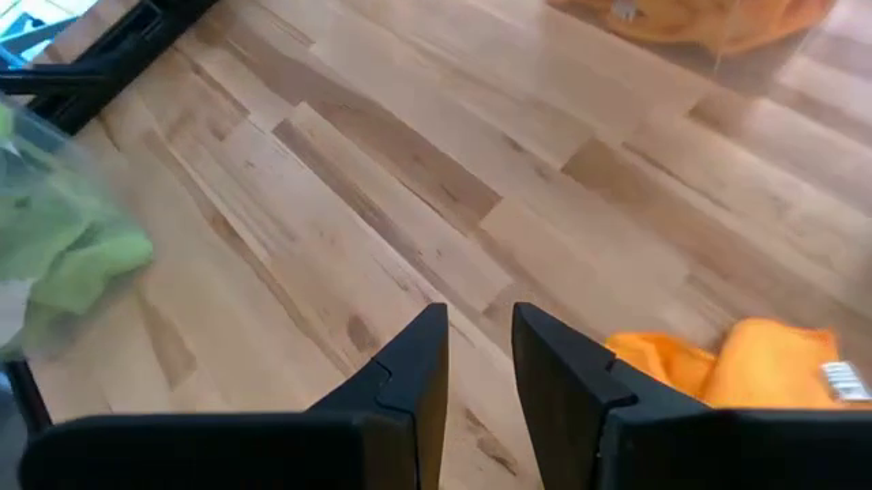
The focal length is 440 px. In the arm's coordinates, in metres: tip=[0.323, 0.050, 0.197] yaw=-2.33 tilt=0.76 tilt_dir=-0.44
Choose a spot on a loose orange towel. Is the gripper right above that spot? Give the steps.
Loose orange towel: pixel (743, 366)
Going straight down, the gripper lands at: (548, 378)
Error right in the picture ≈ 0.108 m
Error up in the picture ≈ 0.003 m
Picture right, in the arm's axes = (cos(yaw), sin(yaw)) = (cos(-2.33), sin(-2.33)) = (-0.688, -0.725)
Picture up, in the arm's axes = (-sin(yaw), cos(yaw)) = (0.725, -0.688)
Move = error right * picture right + error up * picture up = 0.108 * (-0.688, -0.725) + 0.003 * (0.725, -0.688) = (-0.072, -0.080) m
Target = tip + move = (0.323, 0.050) + (-0.072, -0.080) = (0.251, -0.030) m
Distance to move = sqrt((-0.072)^2 + (-0.080)^2) = 0.108 m
Lined up (within 0.02 m)? 0.108 >= 0.02, so no
